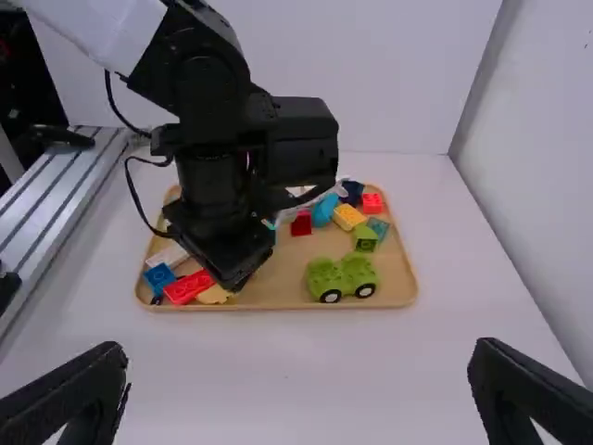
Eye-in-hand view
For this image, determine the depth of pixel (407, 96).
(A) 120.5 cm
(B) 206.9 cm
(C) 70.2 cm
C
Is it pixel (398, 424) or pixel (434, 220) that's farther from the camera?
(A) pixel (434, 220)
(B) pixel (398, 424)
A
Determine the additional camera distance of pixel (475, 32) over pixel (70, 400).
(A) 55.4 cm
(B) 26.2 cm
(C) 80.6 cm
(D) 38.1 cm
A
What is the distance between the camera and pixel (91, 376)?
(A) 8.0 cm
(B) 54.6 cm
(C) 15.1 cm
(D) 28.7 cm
A
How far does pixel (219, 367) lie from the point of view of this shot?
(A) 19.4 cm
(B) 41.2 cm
B
